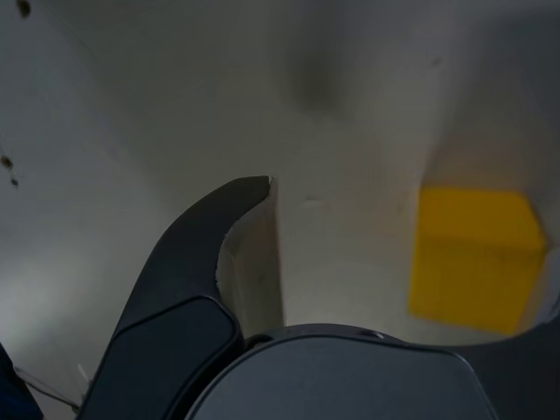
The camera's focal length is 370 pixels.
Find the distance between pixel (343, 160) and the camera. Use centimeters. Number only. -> 16.8
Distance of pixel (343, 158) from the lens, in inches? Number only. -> 6.6
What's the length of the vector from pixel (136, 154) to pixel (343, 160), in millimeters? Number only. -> 121
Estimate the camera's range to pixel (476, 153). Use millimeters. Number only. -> 147
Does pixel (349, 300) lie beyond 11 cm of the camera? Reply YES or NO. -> YES
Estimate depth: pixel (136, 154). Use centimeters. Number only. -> 21.1
